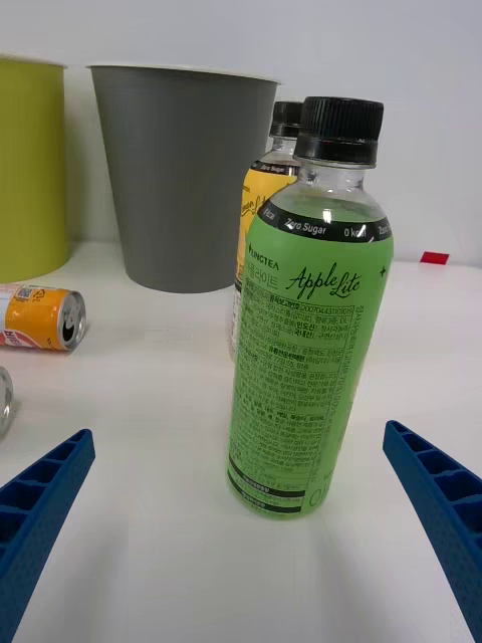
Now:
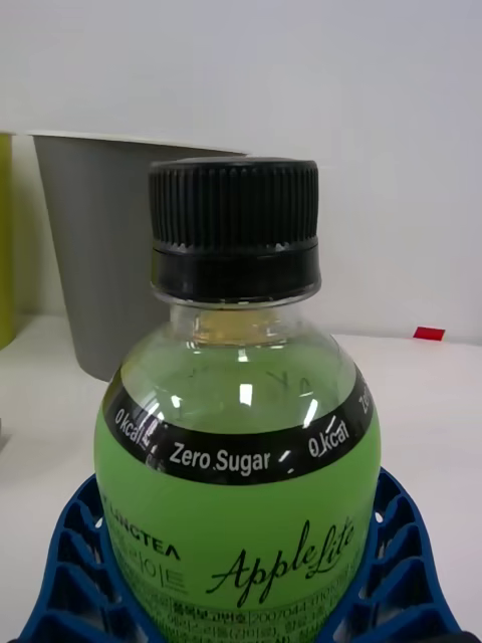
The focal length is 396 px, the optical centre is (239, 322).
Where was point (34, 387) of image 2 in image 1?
[97, 293]
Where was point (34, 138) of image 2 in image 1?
[92, 69]
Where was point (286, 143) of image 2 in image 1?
[309, 75]
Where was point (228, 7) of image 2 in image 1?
out of view
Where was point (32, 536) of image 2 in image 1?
[125, 382]
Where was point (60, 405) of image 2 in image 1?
[122, 305]
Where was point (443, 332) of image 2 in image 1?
[447, 256]
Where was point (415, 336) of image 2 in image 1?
[421, 260]
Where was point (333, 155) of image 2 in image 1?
[352, 86]
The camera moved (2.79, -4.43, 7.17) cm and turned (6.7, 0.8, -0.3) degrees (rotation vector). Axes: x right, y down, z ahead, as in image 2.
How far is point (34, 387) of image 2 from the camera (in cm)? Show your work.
In image 1: (97, 293)
Lens distortion: small
With the camera's turn undone = (97, 293) rotated by (-6.7, -0.8, 0.3) degrees = (91, 339)
Shift in x = 91 - 34 = 57 px
Pixels from centre = 91 - 239 = -148 px
Depth = (focal length · move right - pixels from centre · move ahead) / shift = (396 · 2.79 - (-148) · 7.17) / 57 = (1104.84 - (-1061.16)) / 57 = 2166 / 57 = 38.0 cm
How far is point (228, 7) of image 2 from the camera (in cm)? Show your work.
In image 1: out of view, so can't triangulate
Depth by eye ≈ 40.6 cm
